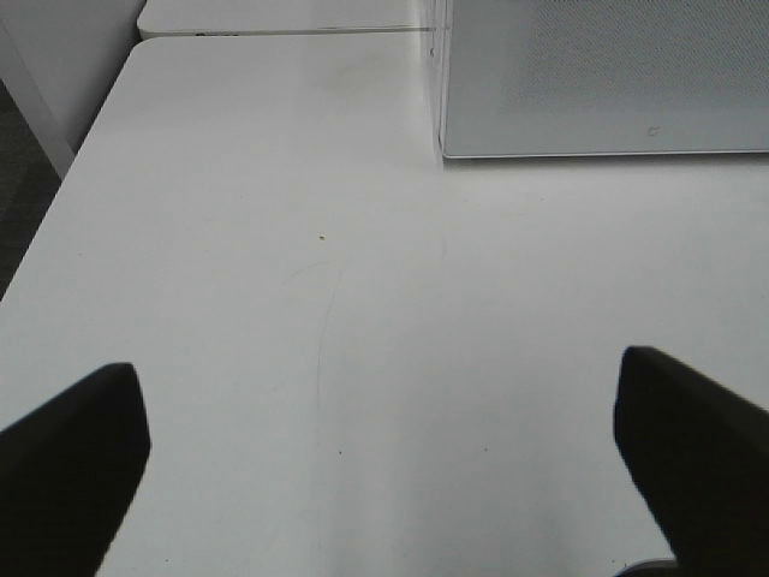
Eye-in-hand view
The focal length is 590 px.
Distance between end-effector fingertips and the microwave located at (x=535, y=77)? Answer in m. approx 0.41 metres
